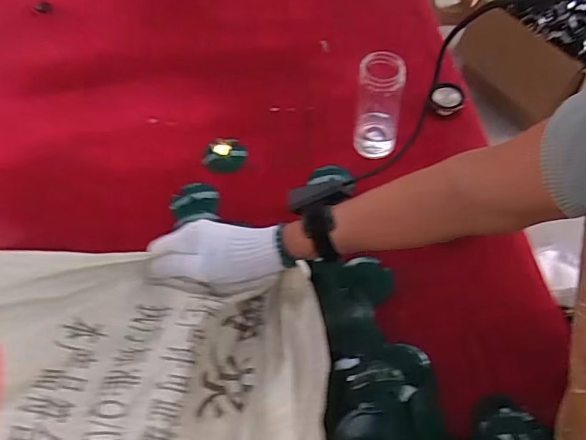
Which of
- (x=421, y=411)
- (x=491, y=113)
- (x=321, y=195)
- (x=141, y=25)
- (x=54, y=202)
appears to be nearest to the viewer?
(x=321, y=195)

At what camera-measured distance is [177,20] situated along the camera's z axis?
3.471ft

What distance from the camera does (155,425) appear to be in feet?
1.368

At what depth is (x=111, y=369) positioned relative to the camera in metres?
0.465

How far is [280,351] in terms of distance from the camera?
0.502 meters

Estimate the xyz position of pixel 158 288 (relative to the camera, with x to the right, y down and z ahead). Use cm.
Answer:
(-14.3, 7.3, 51.3)

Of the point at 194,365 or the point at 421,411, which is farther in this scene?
the point at 421,411

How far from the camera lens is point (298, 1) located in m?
1.020

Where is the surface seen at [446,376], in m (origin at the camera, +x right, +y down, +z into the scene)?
(0.214, 0.217, 0.622)

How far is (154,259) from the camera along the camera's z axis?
1.664 feet

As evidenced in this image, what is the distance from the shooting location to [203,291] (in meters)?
0.517

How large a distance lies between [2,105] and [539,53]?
5.044 ft

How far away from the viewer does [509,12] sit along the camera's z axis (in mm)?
1661

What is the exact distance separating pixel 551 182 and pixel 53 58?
103.1 centimetres

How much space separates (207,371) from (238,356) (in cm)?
4.4

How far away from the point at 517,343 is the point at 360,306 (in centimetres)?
22.8

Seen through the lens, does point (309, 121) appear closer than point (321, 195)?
No

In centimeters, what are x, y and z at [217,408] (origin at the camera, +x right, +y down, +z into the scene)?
(-7.4, 18.8, 47.3)

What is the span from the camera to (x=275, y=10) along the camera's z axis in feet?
3.381

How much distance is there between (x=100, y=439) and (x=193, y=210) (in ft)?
1.499

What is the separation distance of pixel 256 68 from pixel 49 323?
2.164 ft

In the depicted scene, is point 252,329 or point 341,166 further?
point 341,166

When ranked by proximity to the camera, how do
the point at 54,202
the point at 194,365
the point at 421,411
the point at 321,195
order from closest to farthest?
1. the point at 194,365
2. the point at 321,195
3. the point at 421,411
4. the point at 54,202
